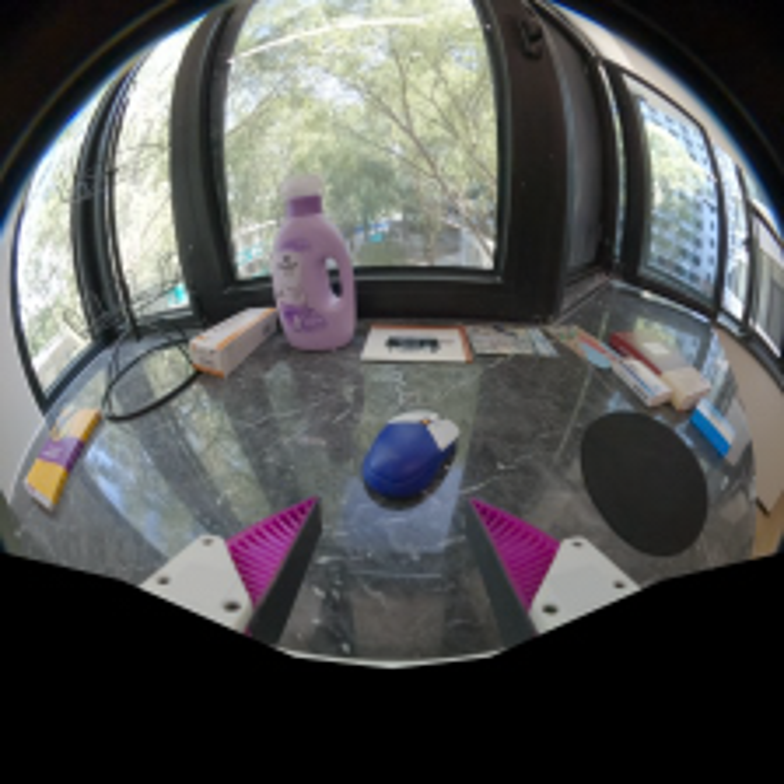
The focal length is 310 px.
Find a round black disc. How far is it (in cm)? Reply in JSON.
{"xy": [645, 484], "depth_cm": 23.1}
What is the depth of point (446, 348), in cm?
46.6
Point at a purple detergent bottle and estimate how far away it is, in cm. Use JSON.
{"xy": [313, 274], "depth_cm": 40.6}
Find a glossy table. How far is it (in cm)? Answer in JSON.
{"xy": [211, 474], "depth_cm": 27.5}
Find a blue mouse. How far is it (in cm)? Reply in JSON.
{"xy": [407, 456], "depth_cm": 25.2}
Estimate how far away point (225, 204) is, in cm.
45.6
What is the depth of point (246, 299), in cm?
53.6
